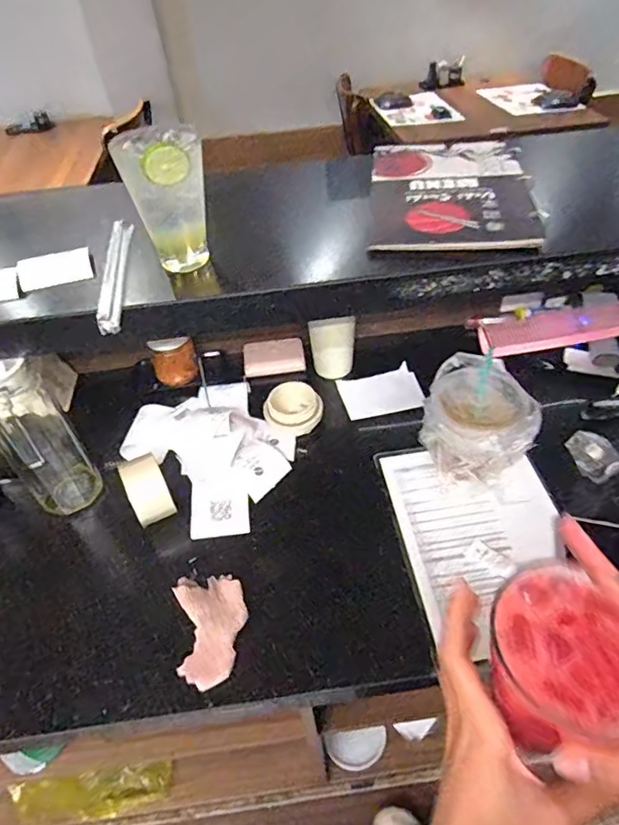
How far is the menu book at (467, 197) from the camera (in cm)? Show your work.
Edges: (370, 199), (535, 200)
Real size ≈ 21.6 cm
Size in pixels = sqrt((535 - 370)^2 + (200 - 199)^2) = 165 px
Focal length ≈ 520 px
Distance = focal length * real size / size in pixels = 520 * 21.6 / 165 = 68.1 cm
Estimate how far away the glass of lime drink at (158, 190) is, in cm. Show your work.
Edges: (139, 127), (201, 268)
Real size ≈ 16.7 cm
Size in pixels = sqrt((201 - 139)^2 + (268 - 127)^2) = 154 px
Distance = focal length * real size / size in pixels = 520 * 16.7 / 154 = 56.4 cm
